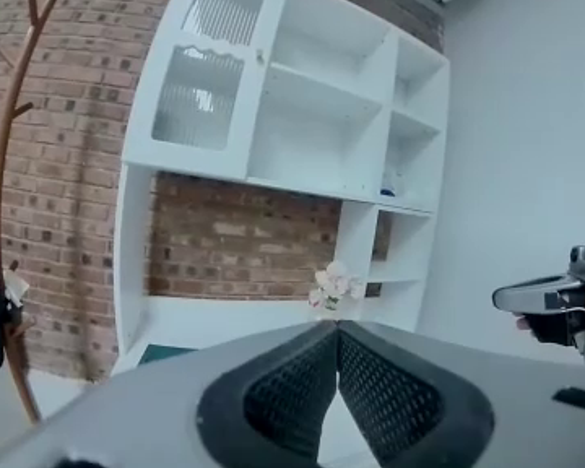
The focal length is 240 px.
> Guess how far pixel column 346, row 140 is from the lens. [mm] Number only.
904
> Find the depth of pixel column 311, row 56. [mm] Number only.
809
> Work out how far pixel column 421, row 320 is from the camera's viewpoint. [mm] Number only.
1241
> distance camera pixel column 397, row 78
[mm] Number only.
936
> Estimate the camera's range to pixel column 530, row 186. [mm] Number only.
724
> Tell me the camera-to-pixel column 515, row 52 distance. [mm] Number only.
690
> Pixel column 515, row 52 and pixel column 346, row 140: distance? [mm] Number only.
1003
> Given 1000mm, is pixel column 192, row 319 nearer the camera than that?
Yes.
